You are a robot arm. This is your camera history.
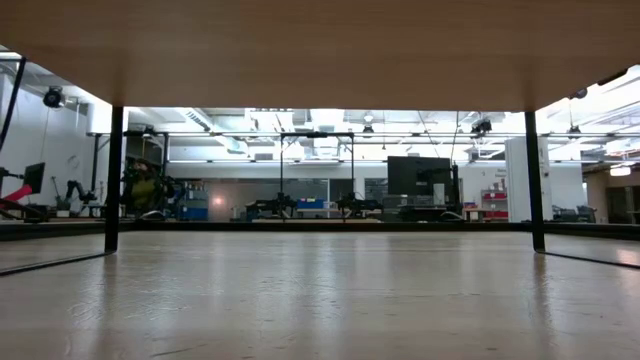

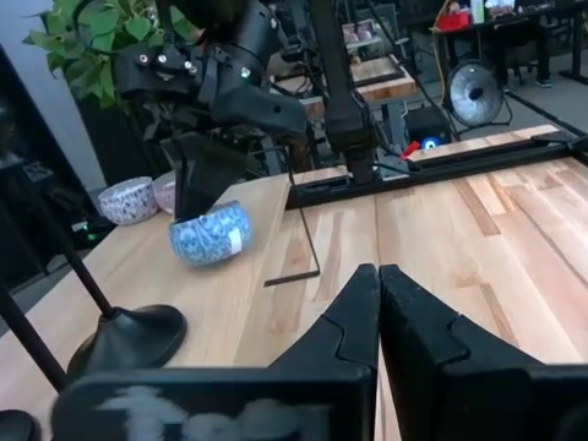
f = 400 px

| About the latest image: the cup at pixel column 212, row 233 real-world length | 2.4 inches |
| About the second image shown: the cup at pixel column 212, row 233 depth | 11.6 inches |
